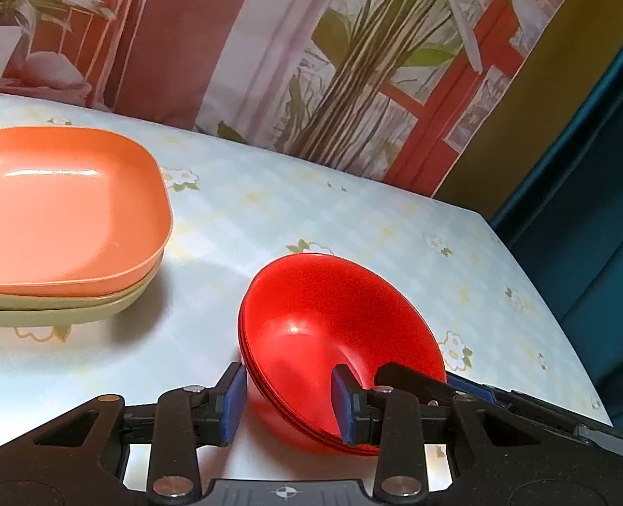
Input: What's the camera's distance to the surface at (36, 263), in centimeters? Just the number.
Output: 17.2
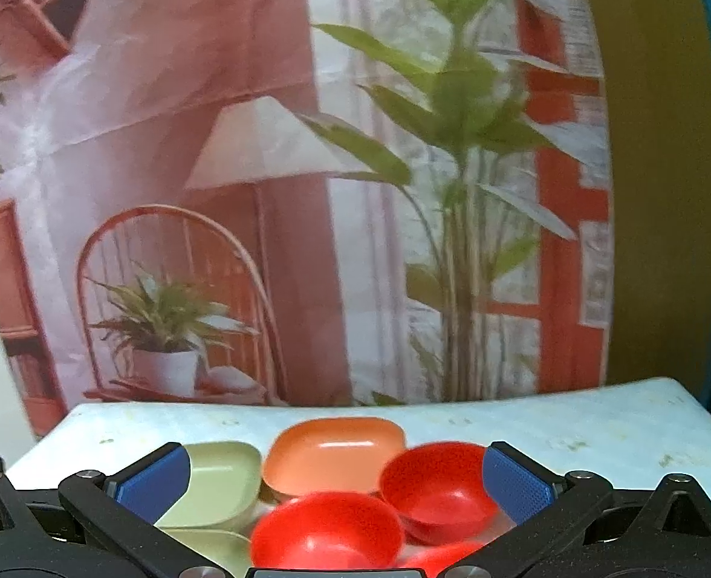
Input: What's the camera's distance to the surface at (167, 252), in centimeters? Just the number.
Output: 68.5
